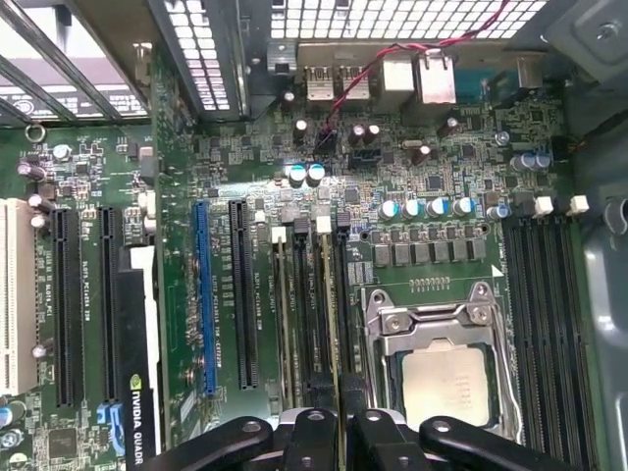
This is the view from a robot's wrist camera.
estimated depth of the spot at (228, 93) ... 17.0 centimeters
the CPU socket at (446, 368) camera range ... 19.2 centimeters
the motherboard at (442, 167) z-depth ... 20.9 centimeters
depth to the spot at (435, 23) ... 16.2 centimeters
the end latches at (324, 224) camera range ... 18.0 centimeters
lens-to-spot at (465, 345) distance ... 19.5 centimeters
